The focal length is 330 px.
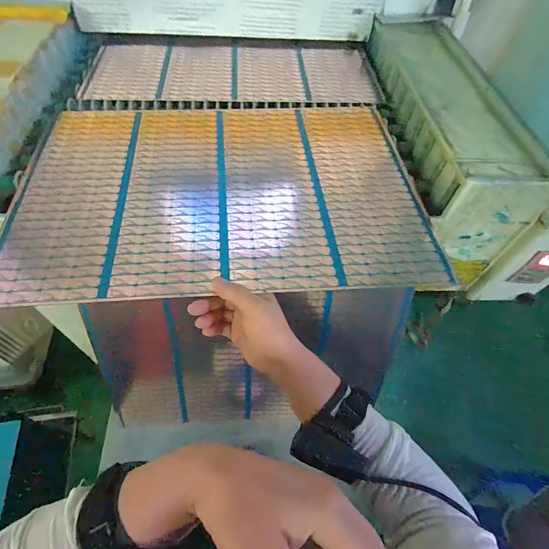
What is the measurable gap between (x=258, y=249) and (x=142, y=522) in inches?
12.45

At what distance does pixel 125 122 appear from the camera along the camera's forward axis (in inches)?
23.47

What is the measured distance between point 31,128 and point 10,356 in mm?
835

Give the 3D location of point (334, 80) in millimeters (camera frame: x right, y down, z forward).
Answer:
(127, -413, 746)

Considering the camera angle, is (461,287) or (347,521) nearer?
(347,521)

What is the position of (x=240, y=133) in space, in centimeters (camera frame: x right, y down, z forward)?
(-6.2, -24.9, 60.1)

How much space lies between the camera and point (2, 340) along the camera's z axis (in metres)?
1.029

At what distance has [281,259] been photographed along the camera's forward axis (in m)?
0.435

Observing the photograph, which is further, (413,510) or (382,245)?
(382,245)

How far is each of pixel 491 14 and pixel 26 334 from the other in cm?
165.1

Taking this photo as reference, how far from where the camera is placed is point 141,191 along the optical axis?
1.635ft

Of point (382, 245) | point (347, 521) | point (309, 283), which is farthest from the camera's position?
point (382, 245)

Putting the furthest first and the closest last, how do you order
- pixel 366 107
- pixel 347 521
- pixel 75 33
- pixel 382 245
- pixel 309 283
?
pixel 75 33 > pixel 366 107 > pixel 382 245 > pixel 309 283 > pixel 347 521

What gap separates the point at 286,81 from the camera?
0.720 meters

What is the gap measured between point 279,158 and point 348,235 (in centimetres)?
19.3

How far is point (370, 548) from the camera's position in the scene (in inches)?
7.76

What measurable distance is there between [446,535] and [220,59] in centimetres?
89.3

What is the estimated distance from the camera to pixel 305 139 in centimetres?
60.1

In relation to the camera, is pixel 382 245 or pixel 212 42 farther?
pixel 212 42

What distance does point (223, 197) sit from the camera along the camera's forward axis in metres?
0.501

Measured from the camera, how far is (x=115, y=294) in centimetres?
39.1

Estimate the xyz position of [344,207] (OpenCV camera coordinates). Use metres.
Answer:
(0.102, -0.099, 0.506)

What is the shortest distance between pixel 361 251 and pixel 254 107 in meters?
0.397
